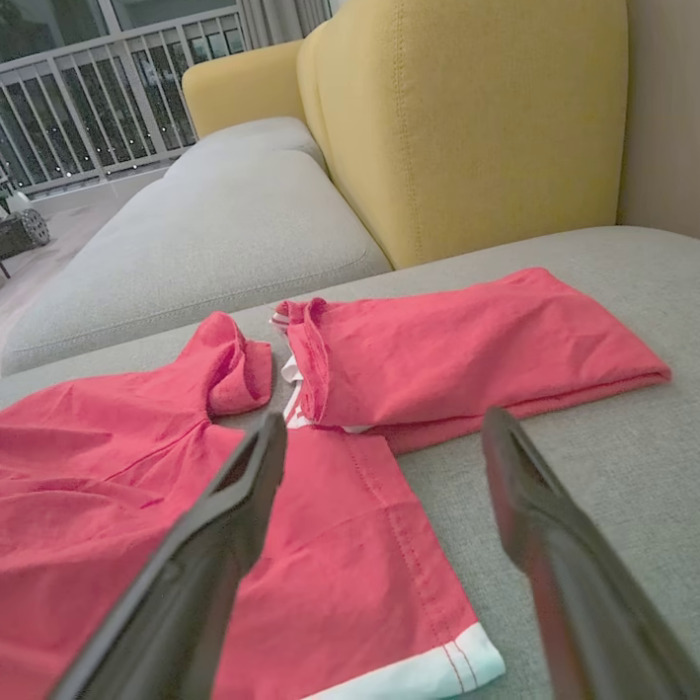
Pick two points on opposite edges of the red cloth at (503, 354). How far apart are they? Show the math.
True size ≈ 19.7 cm
Edge pixels: (304, 382), (637, 337)
Size in pixels = √((637 - 304)² + (382 - 337)²) = 336 px
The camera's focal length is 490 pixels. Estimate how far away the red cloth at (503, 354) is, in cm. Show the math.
Distance from the camera = focal length · true size / size in pixels = 490 · 19.7 / 336 = 28.7 cm
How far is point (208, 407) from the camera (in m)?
0.306
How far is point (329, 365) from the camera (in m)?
0.266
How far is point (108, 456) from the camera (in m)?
0.282
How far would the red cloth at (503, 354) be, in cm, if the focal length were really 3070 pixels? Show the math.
Distance from the camera = focal length · true size / size in pixels = 3070 · 19.7 / 336 = 180.0 cm
